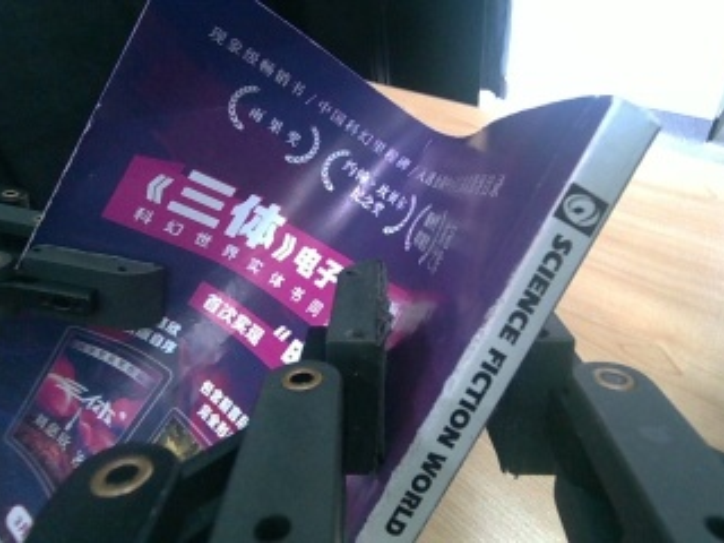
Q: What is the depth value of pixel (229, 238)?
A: I'd say 16.8 cm.
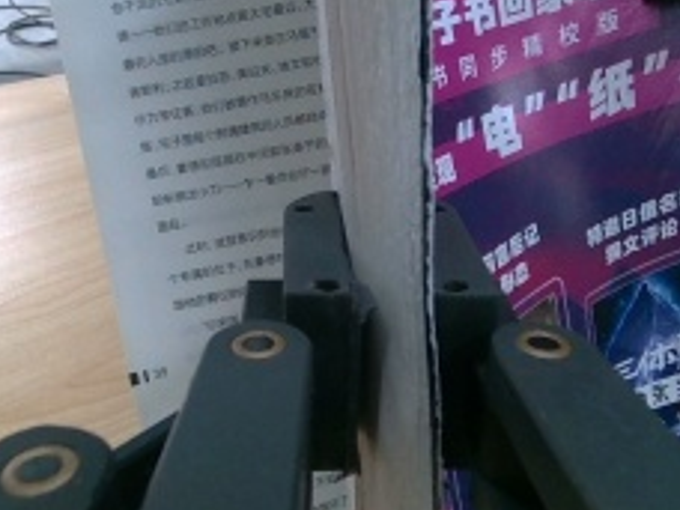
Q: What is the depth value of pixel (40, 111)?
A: I'd say 41.3 cm.
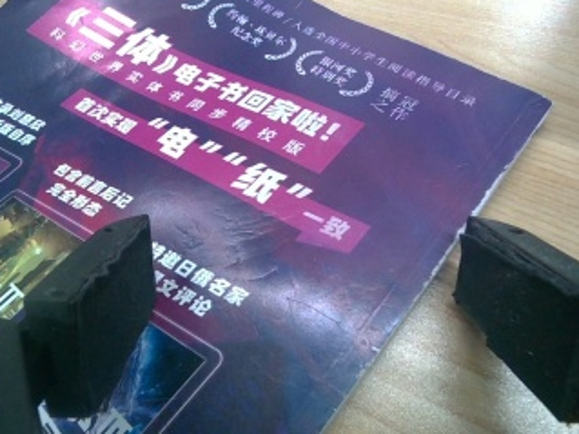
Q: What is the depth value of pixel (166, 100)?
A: I'd say 13.2 cm.
